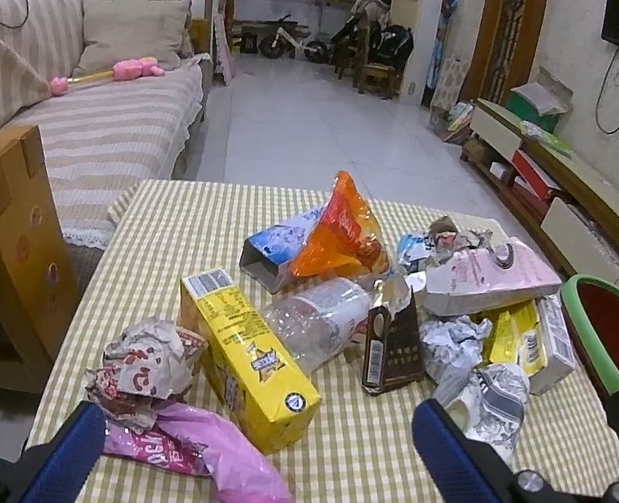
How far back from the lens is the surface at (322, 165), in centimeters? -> 165.2 cm
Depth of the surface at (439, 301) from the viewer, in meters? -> 0.281 m
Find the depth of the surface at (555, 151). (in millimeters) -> 1412 mm
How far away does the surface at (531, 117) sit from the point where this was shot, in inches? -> 67.3 in
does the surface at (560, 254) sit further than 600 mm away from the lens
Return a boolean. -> true
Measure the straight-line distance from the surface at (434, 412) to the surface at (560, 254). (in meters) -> 1.596 m
